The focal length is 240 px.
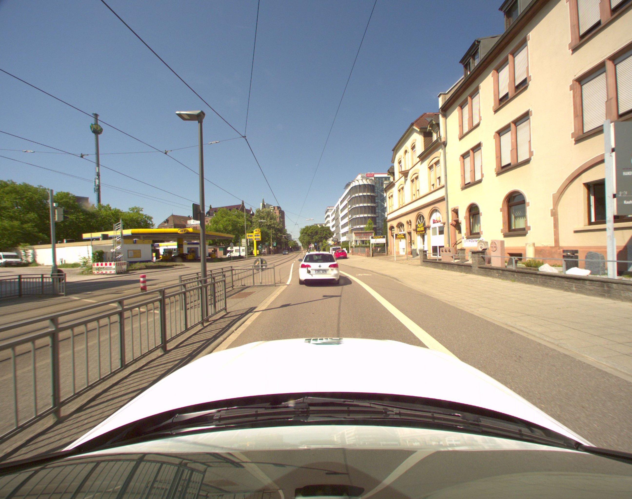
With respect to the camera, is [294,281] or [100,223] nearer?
[294,281]

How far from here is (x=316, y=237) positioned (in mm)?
71024

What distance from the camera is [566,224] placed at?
938 cm

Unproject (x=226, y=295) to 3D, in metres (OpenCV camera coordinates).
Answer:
(-2.32, 1.16, 5.84)

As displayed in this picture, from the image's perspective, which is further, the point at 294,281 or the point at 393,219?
the point at 393,219

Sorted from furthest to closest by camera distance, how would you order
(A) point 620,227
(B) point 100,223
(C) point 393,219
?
(B) point 100,223, (C) point 393,219, (A) point 620,227

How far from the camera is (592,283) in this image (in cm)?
579

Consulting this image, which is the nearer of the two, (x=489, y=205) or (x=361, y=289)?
(x=361, y=289)

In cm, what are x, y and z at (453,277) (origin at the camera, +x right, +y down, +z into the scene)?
(579, 125, 1029)

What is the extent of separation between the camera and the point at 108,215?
6726 cm

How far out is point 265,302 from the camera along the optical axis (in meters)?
6.73

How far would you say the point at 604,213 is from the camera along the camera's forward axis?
6356 millimetres

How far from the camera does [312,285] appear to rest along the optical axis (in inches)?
394

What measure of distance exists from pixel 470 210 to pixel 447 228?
217cm

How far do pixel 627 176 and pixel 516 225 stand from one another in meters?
5.45

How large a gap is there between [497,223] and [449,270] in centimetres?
390

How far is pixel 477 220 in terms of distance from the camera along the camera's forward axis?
14454 mm

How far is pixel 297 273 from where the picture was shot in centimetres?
1518

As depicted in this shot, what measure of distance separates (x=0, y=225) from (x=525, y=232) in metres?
71.4

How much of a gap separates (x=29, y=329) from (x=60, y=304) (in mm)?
3849

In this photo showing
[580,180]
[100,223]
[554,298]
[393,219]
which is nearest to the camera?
[554,298]

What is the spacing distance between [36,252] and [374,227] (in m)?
70.7

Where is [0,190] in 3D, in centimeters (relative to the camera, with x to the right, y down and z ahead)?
(-7085, -1249, 5232)
